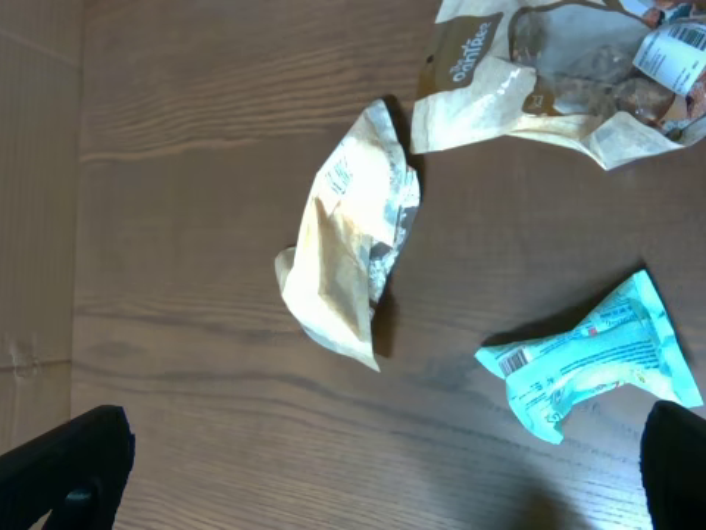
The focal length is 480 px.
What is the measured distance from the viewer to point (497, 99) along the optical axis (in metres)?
0.337

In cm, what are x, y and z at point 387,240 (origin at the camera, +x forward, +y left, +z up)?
(40.3, -2.9, 2.0)

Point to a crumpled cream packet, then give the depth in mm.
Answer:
(353, 237), 401 mm

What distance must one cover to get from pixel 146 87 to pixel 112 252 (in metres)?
0.202

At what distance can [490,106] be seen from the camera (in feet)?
1.119

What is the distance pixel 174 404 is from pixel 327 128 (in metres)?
0.340

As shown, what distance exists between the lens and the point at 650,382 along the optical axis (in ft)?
0.956

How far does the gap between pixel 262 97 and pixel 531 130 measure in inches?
10.58

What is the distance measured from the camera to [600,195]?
13.34 inches

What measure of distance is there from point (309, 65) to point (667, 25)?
0.292 m

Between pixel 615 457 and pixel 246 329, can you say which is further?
pixel 246 329

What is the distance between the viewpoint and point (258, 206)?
0.482 m

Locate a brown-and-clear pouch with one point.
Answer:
(574,74)

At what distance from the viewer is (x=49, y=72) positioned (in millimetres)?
595

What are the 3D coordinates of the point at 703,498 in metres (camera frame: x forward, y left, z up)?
(0.072, -0.054, -0.036)

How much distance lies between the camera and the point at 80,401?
60.6 centimetres

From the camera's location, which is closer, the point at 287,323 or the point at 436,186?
the point at 436,186

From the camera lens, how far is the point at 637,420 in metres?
0.324

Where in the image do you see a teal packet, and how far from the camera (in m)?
(589,361), 0.301 m

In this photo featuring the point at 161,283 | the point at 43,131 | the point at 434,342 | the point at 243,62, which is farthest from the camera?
the point at 43,131
